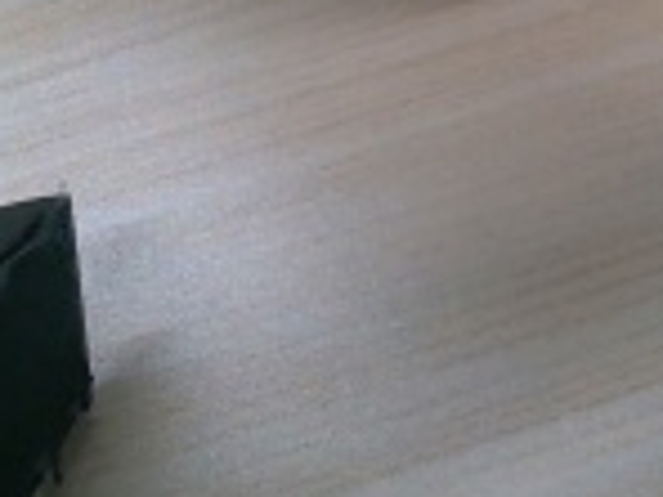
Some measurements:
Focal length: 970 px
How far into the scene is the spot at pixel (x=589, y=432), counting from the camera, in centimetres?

Estimated at 10.2 cm.

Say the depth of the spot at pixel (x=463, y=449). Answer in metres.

That's 0.102 m.

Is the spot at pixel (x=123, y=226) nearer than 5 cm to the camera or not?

no

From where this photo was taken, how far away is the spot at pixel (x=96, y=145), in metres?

About 0.121 m.

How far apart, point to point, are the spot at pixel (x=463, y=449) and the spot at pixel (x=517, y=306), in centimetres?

Just about 1.7 cm.

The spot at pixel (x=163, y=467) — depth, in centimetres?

About 10.4 cm.

